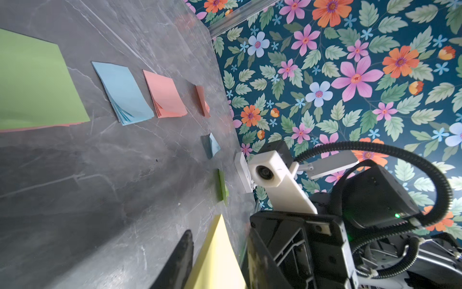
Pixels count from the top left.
Input: If this photo were rotated a quarter turn counterclockwise, would the green page at pixel x=39, y=96 end up below or above the blue page at pixel x=132, y=108?
Output: Below
Input: If someone said the green page at pixel x=39, y=96 is nearer the camera than the blue page at pixel x=132, y=108, would they be right or wrong?
Output: Right
Input: If the green page at pixel x=39, y=96 were pushed a little toward the left edge of the frame, would it get farther from the centre?
Output: Yes
Input: Counting everything to the gripper's left as seen by the camera, is the blue page at pixel x=132, y=108 one of the things counted?
Output: Yes
